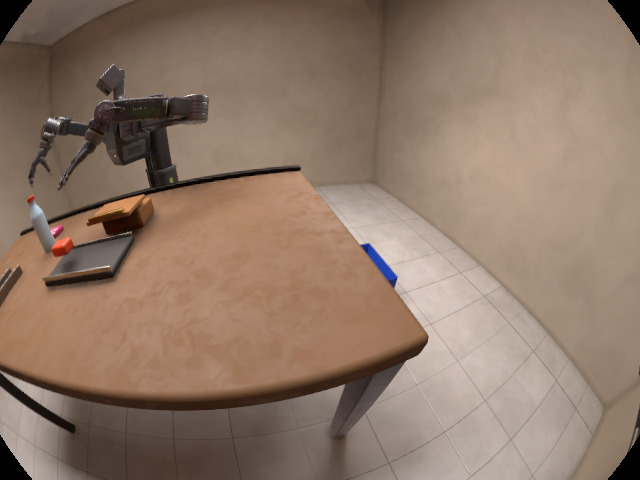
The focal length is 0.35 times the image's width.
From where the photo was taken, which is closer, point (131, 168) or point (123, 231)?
point (123, 231)

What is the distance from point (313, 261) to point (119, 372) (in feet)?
1.118

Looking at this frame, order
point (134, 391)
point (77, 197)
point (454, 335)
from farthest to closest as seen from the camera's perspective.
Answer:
point (77, 197)
point (454, 335)
point (134, 391)

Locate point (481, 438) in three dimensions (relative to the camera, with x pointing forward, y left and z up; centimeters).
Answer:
(56.7, -76.6, -94.1)

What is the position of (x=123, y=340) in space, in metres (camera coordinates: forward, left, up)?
(0.205, 0.271, -0.139)

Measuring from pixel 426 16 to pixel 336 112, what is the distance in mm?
1715

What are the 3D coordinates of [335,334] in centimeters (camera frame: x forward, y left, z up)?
(25.4, -1.9, -11.3)

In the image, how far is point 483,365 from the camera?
912 millimetres

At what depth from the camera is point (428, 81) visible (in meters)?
1.757

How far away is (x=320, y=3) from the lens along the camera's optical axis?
1688 millimetres

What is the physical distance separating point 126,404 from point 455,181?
238.9 cm

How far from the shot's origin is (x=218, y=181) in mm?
731

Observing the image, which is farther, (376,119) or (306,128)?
(376,119)

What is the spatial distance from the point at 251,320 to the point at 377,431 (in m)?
0.921

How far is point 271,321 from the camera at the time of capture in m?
0.267

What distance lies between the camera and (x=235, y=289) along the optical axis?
31.1 cm

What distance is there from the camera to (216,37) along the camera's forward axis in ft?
5.392

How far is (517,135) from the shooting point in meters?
1.080

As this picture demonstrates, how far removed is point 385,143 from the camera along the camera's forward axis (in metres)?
2.809

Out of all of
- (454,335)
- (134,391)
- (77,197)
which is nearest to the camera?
(134,391)

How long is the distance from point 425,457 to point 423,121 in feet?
8.964

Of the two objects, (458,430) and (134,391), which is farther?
(458,430)

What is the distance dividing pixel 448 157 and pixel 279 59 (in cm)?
218.2
